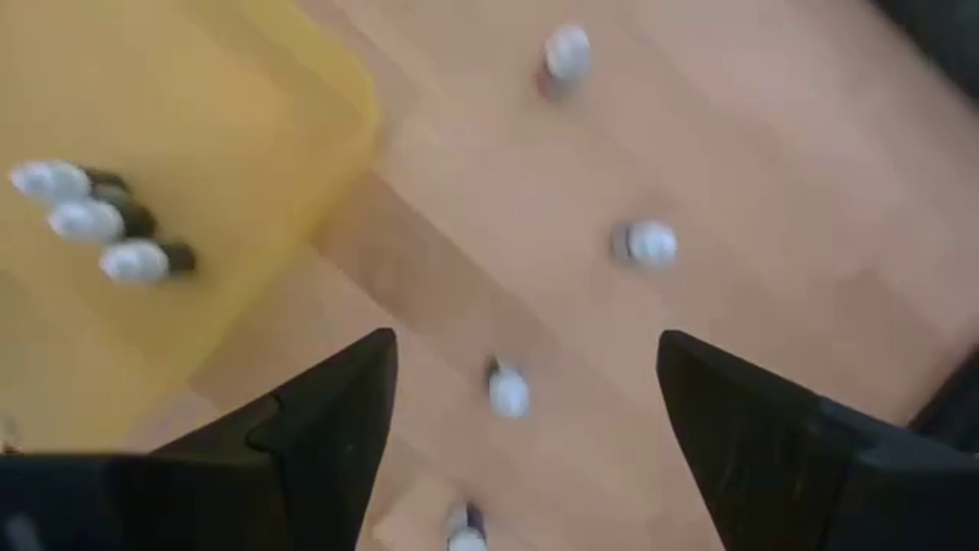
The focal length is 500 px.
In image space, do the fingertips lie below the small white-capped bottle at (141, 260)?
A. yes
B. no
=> A
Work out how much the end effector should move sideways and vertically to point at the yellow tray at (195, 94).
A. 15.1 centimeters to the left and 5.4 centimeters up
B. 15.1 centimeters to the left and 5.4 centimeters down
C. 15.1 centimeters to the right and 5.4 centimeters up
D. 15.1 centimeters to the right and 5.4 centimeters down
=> A
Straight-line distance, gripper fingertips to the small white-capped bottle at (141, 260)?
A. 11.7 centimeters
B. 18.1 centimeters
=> B
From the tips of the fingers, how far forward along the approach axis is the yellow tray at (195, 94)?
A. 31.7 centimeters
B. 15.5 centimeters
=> B
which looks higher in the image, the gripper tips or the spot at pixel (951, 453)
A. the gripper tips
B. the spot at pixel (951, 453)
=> A
